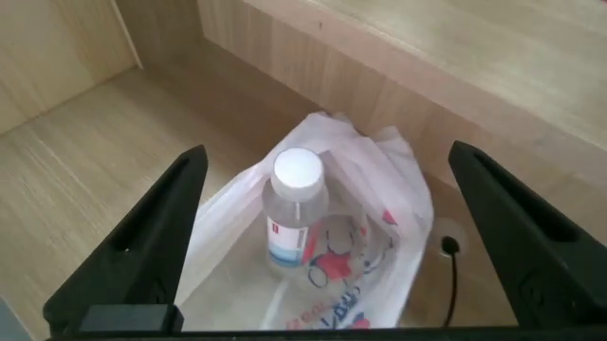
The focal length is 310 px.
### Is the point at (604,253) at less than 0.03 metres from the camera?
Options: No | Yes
No

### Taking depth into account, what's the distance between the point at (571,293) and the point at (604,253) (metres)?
0.014 metres

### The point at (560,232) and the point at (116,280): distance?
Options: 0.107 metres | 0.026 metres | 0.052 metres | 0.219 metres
0.107 metres

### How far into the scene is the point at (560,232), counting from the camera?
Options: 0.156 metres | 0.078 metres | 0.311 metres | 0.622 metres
0.078 metres

